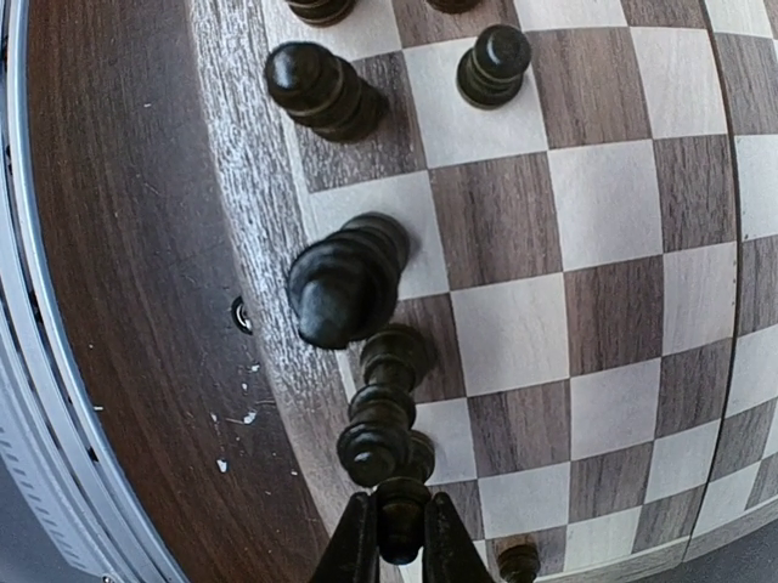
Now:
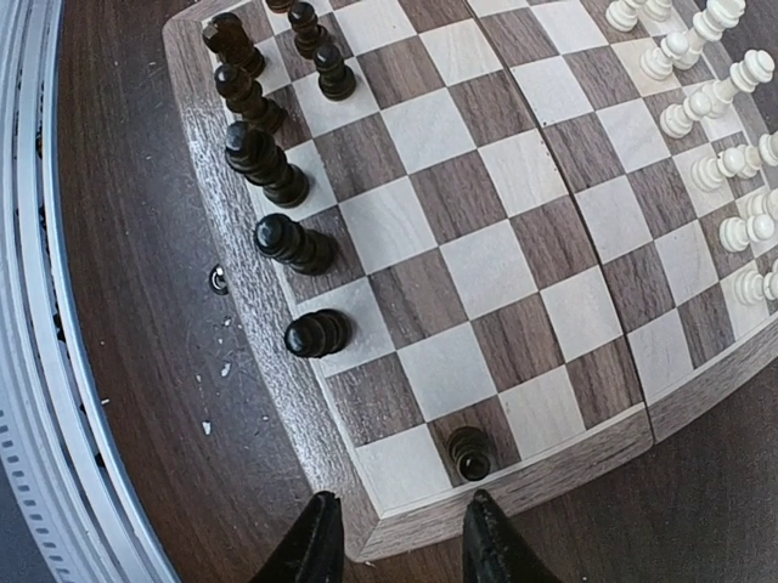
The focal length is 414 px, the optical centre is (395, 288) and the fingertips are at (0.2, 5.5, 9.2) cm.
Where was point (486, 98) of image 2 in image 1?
[696, 176]
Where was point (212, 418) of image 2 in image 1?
[229, 459]
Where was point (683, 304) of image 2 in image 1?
[768, 457]
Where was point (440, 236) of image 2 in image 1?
[577, 365]
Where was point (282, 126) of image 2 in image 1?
[376, 132]
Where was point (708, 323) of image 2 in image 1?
[775, 474]
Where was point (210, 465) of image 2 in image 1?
[222, 496]
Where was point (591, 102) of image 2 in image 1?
out of view
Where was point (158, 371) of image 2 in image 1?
[162, 397]
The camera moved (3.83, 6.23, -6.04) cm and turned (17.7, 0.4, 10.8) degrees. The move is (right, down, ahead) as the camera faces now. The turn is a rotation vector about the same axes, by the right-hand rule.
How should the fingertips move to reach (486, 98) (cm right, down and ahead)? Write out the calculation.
In image 1: (696, 176)
Lens distortion: too large to triangulate
Depth ≈ 15.6 cm
Right of the camera ≈ 3.7 cm
Down from the camera ≈ -7.8 cm
Offset = (right, down, depth) − fingertips = (3.7, -7.8, 15.6) − (0.2, 5.5, 9.2) = (3.5, -13.3, 6.4) cm
Is that point where the fingertips would close? no
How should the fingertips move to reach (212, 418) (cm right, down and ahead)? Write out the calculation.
In image 1: (229, 459)
Lens distortion: significant, but it mostly cancels in the depth
Corrected for the turn = (229, 459) rotated by (-17.7, -0.4, -10.8) degrees = (245, 676)
Disparity in y = 676 − 418 = 258 px
Pixels from centre = 676 − 288 = 388 px
Depth = (focal length × move down − pixels from centre × move ahead) / disparity = (414 × 6.23 − 388 × (-6.04)) / 258 = (2579.22 − (-2343.52)) / 258 = 4922.74 / 258 = 19.1 cm
Right of the camera ≈ -9.4 cm
Down from the camera ≈ 6.7 cm
Offset = (right, down, depth) − fingertips = (-9.4, 6.7, 19.1) − (0.2, 5.5, 9.2) = (-9.6, 1.2, 9.9) cm
Is that point where the fingertips would close? no
